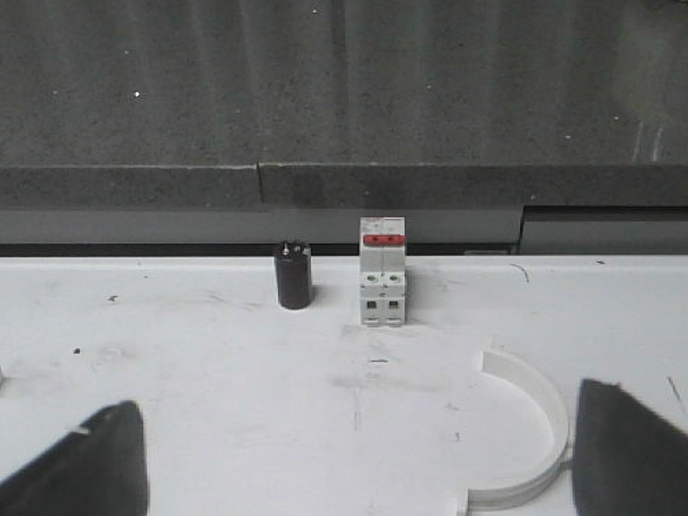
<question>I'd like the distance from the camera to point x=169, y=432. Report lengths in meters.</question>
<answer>0.461 meters</answer>
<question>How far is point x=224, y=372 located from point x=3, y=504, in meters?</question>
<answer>0.429 meters</answer>
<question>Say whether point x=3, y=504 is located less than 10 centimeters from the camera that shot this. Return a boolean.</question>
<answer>true</answer>
